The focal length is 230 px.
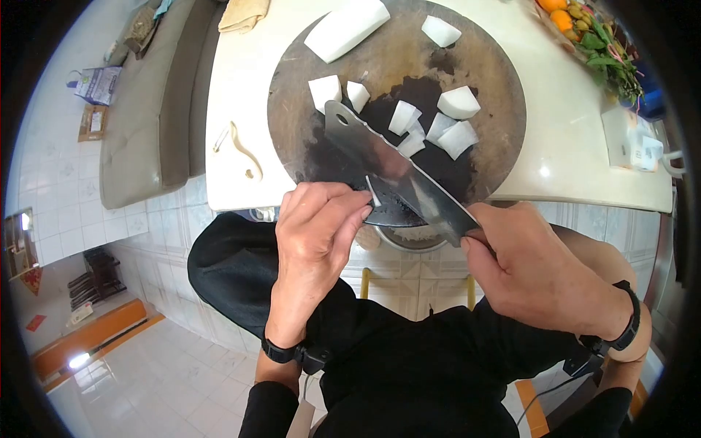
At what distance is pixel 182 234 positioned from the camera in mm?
1012

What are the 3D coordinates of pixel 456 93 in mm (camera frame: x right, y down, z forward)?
(97, -123, 157)

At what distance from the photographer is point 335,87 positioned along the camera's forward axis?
191 mm

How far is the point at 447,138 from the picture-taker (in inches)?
7.58

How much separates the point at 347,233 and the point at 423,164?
104 millimetres

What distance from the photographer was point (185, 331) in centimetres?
128.2

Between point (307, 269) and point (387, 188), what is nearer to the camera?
point (307, 269)

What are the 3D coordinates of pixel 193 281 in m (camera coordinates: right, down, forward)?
(-0.230, 0.075, 0.268)

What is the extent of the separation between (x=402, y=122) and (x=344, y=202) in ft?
0.335

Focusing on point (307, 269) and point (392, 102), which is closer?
point (307, 269)

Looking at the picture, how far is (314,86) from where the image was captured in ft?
0.631

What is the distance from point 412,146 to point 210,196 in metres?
0.331

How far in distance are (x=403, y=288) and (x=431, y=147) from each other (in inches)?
25.23

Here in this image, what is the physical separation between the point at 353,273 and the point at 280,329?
56.4 centimetres

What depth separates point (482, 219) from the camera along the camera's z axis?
4.96 inches

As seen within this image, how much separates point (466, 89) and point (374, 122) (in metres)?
0.101

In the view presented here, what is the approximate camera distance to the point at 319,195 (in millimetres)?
190

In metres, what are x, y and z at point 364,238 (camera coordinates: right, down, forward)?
(0.052, 0.026, 0.759)

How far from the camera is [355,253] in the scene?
78.1 cm

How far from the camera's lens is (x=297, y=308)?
0.692 ft
